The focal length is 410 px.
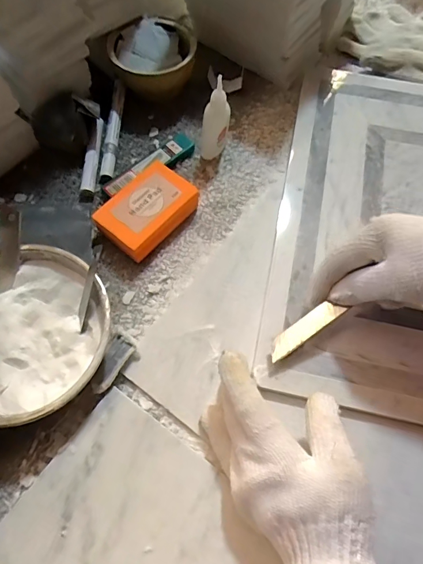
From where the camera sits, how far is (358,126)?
47.4 centimetres

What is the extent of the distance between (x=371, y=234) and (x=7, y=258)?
0.999ft

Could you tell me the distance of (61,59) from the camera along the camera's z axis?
1.437 feet

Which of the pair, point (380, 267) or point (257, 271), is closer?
point (380, 267)

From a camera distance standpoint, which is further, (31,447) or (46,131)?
(46,131)

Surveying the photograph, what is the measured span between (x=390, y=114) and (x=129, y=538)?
0.497 meters

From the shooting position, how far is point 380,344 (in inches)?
14.37

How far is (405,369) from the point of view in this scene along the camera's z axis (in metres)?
0.357

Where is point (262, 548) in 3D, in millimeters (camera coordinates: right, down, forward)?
(37, 193, 300)

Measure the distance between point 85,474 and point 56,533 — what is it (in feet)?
0.141

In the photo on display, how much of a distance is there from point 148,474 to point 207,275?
0.598 ft

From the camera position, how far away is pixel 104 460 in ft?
1.090

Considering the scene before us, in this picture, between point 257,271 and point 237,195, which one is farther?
point 237,195

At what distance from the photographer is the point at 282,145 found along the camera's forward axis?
48.3cm

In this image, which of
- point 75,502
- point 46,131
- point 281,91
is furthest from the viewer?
point 281,91

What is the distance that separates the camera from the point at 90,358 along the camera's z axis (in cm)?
34.2

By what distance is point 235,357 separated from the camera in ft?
1.012

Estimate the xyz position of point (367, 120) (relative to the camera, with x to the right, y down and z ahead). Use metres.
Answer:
(0.179, -0.185, 0.478)

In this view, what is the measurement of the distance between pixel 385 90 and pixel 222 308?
0.338 metres

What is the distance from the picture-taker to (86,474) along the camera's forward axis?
0.327 metres

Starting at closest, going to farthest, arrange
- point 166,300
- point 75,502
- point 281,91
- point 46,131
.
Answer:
point 75,502 → point 166,300 → point 46,131 → point 281,91

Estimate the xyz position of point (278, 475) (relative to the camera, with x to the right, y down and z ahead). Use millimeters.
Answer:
(43, 126, 270)

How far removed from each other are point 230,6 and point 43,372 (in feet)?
1.458
